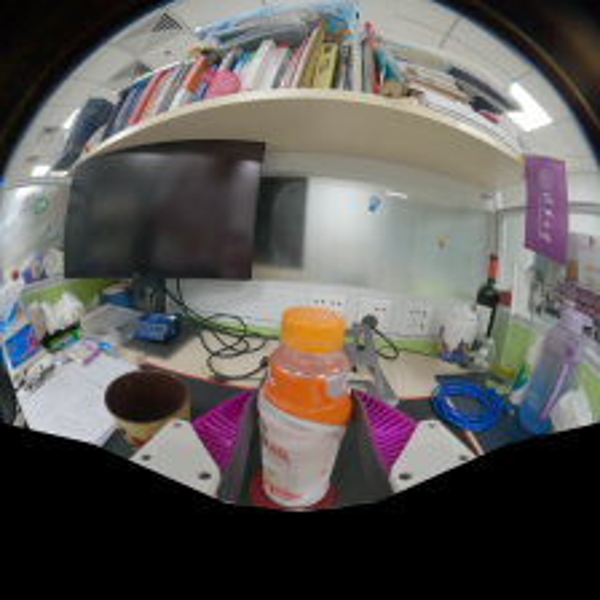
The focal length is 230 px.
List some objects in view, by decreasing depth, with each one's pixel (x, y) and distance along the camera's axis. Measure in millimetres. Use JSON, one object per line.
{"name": "black cable", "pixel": [199, 325], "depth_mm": 566}
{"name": "dark wine bottle", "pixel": [488, 295], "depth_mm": 441}
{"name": "white jar", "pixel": [459, 325], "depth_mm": 427}
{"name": "black monitor", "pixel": [170, 207], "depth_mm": 423}
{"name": "clear plastic box", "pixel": [116, 325], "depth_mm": 380}
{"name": "brown cup", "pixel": [140, 405], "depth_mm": 189}

